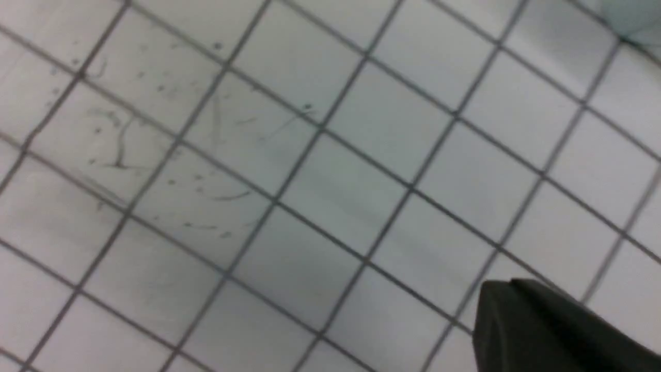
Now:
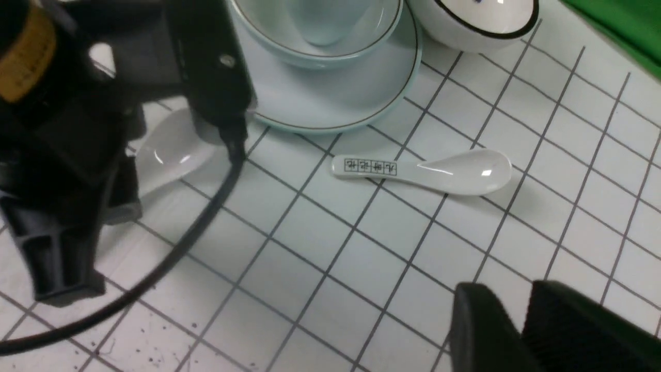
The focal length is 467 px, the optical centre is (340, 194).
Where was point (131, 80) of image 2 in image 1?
moved
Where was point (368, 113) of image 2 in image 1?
out of view
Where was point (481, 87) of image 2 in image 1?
out of view
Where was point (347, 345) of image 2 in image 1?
[450, 92]
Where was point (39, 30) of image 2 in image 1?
moved
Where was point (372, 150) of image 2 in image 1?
out of view
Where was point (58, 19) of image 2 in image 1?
moved
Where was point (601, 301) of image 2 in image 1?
out of view
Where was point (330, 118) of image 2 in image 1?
out of view
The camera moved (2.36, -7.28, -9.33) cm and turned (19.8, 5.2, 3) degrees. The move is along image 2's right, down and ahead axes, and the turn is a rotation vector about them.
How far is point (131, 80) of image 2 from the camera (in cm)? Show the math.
Same point in image 1: it moved, so can't triangulate
Estimated depth ≈ 19.4 cm
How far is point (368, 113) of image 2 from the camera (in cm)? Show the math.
Same point in image 1: out of view, so can't triangulate
Estimated depth ≈ 34.8 cm
